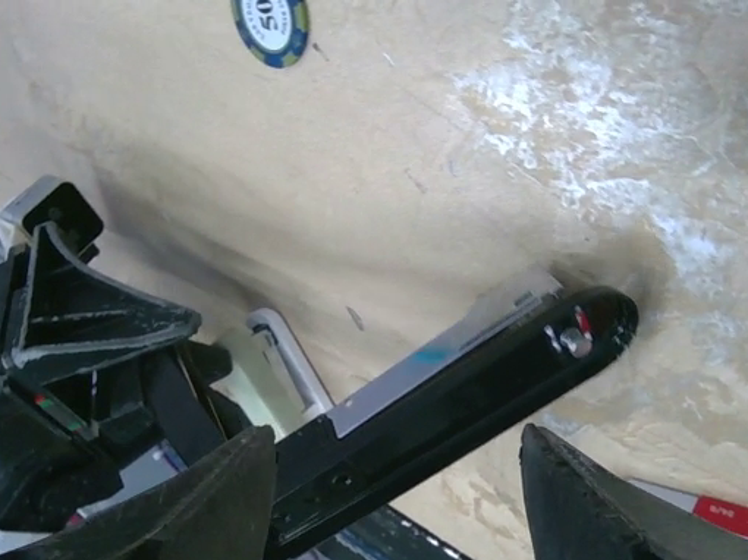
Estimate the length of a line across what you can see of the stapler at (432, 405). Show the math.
True size ≈ 3.9 cm
Opposite edges: (404, 359), (464, 456)
Size in pixels = √((464 − 404)² + (456 − 359)²) = 114 px
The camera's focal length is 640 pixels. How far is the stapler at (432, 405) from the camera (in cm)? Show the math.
Distance from the camera = focal length × true size / size in pixels = 640 × 3.9 / 114 = 21.9 cm
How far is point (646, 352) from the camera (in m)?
0.225
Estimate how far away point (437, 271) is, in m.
0.266
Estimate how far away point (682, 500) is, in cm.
24.8
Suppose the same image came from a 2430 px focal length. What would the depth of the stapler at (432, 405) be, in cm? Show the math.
Distance from the camera = focal length × true size / size in pixels = 2430 × 3.9 / 114 = 83.1 cm
